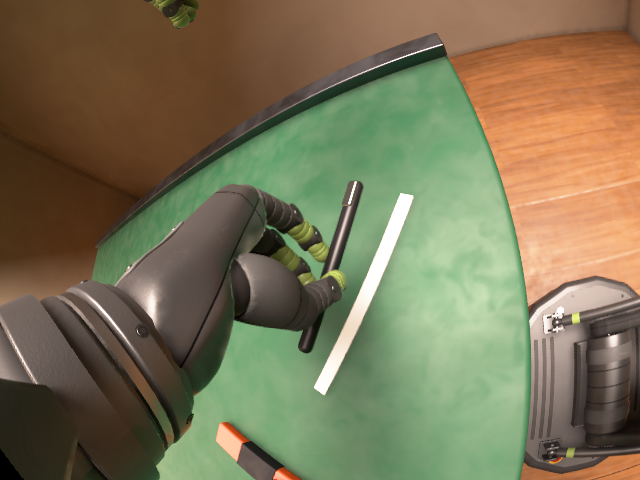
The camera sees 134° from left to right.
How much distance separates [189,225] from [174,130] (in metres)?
2.13

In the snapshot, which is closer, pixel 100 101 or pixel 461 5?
pixel 461 5

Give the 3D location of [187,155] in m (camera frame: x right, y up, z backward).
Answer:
(-1.127, 0.719, -2.059)

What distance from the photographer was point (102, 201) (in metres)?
2.30

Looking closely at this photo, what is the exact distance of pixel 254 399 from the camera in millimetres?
291

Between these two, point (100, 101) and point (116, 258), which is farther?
point (100, 101)

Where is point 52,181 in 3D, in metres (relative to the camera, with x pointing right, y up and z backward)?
(-2.736, 0.598, -1.784)

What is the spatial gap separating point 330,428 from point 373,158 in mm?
300

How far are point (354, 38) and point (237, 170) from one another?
46.29 inches

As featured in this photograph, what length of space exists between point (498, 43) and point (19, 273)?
13.212 ft

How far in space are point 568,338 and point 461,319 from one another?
554mm

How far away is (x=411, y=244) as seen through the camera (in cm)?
24.9

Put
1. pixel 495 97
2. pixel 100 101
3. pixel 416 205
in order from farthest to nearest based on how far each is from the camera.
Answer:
pixel 100 101 → pixel 495 97 → pixel 416 205

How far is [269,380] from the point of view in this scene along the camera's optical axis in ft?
0.95

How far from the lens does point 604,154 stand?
61.0 centimetres

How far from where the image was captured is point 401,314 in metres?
0.23

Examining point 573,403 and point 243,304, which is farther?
point 573,403

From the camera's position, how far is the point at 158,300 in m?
0.07

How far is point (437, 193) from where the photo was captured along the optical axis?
9.80 inches

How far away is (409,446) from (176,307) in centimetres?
23.3

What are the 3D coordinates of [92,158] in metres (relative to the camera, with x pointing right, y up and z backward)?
(-2.223, 0.796, -1.929)

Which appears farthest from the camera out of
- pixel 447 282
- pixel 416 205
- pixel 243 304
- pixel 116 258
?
pixel 116 258

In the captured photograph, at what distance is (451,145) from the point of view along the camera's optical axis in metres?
0.25
